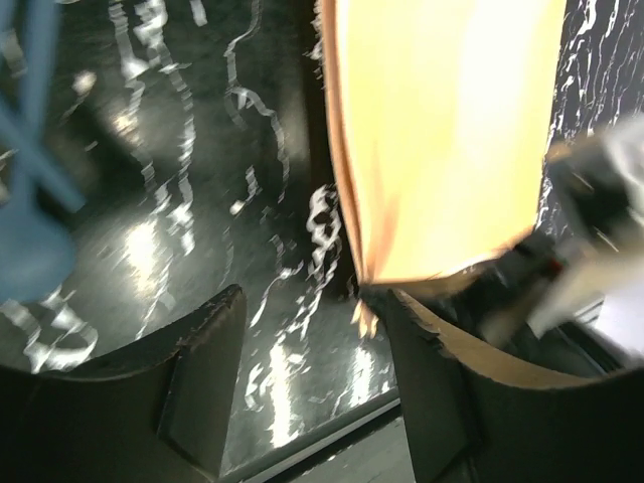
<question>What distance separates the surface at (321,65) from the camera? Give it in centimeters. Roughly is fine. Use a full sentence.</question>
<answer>The surface at (321,65) is at a depth of 22 cm.</answer>
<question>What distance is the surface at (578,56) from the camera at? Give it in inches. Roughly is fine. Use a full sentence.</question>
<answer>From the lens, the surface at (578,56) is about 15 in away.</answer>
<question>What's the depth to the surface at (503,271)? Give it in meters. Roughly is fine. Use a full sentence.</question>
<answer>In this image, the depth of the surface at (503,271) is roughly 0.17 m.</answer>
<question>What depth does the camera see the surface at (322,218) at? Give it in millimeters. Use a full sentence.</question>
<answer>From the viewpoint of this photo, the surface at (322,218) is 259 mm away.</answer>
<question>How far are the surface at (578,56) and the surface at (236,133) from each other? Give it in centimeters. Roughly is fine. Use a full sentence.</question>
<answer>Taking depth into account, the surface at (578,56) and the surface at (236,133) are 37 cm apart.</answer>
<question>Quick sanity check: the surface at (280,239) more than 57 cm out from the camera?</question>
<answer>no</answer>
